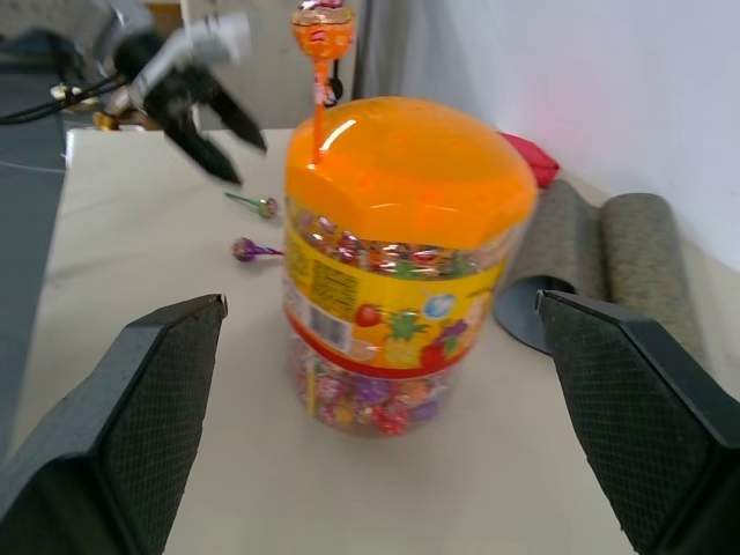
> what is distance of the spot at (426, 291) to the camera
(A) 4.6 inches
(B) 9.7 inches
(B)
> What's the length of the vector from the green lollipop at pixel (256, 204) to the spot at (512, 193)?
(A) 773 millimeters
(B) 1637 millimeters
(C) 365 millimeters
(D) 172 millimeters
(C)
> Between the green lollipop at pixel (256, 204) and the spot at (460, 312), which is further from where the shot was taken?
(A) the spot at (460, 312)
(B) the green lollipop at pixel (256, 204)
(B)
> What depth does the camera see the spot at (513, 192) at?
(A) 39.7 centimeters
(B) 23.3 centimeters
(B)
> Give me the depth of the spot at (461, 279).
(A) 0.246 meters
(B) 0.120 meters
(A)
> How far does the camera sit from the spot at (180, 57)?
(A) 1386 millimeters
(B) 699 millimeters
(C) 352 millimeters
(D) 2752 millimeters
(C)
